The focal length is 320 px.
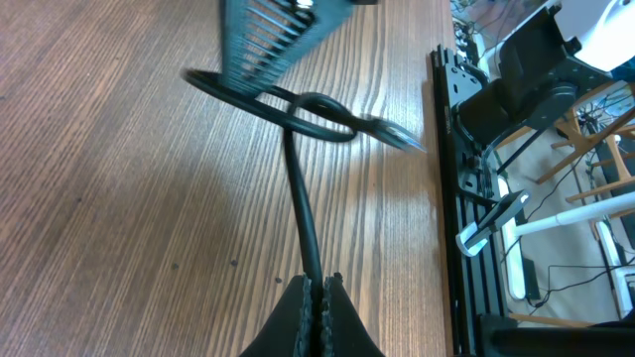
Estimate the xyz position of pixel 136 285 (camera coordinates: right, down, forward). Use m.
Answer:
(-0.123, 0.072, 0.216)

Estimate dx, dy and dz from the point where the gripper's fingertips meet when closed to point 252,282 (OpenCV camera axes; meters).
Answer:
(-0.050, 0.046, 0.154)

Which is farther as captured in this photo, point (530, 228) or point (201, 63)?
point (530, 228)

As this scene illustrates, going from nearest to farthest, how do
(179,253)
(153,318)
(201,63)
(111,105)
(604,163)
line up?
1. (153,318)
2. (179,253)
3. (111,105)
4. (201,63)
5. (604,163)

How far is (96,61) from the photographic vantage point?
0.264 meters

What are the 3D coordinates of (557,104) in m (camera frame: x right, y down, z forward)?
(0.228, -0.072, 0.304)

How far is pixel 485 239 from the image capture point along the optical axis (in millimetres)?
342

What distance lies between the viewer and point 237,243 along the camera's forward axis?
256 millimetres

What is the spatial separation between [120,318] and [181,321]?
1.46 inches

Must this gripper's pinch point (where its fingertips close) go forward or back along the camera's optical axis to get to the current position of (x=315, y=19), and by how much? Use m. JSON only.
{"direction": "forward", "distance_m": 0.064}

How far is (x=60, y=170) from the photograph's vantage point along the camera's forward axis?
0.223 meters

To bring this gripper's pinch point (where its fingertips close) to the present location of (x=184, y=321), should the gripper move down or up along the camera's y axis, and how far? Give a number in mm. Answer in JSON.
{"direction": "down", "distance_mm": 64}

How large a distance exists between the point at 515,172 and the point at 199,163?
2.014 m

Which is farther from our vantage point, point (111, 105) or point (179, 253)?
point (111, 105)

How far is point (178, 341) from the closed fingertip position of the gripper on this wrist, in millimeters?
168

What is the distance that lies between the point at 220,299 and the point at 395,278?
0.530 ft

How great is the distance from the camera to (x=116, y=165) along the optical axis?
24.0 cm

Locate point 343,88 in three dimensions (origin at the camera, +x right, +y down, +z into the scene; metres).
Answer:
(0.030, -0.107, 0.377)

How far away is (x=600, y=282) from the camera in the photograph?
1.762 meters

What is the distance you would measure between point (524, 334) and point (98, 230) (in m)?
0.353

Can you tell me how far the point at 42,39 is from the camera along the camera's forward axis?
0.828 ft

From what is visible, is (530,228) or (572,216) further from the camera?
(530,228)

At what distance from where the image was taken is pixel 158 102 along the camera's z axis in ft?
0.895

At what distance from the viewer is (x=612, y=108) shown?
7.331ft

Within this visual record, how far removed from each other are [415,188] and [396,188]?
0.089 feet

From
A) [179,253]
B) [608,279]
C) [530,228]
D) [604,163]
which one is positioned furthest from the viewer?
[604,163]

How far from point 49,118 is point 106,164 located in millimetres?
52
